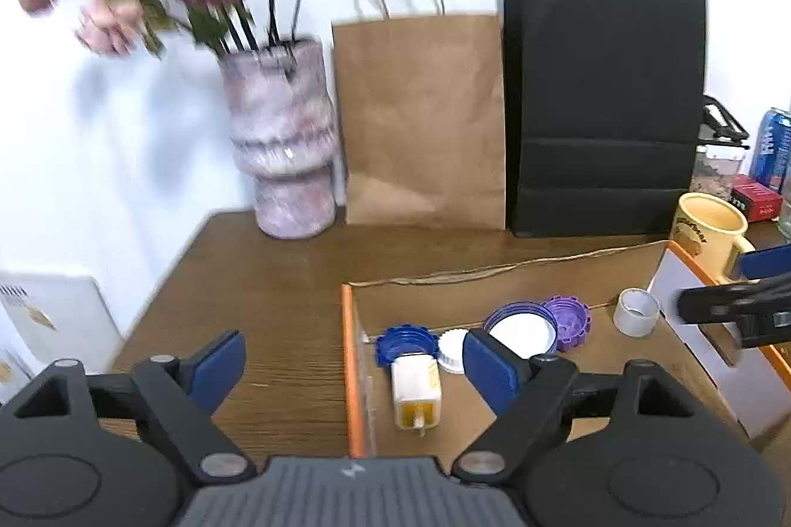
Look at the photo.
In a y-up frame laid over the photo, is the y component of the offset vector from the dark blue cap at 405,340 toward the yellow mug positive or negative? positive
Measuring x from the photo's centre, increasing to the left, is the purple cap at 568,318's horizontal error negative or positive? negative
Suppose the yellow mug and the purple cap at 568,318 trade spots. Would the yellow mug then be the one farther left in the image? yes
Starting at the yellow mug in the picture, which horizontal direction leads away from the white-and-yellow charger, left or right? right
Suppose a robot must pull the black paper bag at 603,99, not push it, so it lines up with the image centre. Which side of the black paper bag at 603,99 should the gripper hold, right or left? left
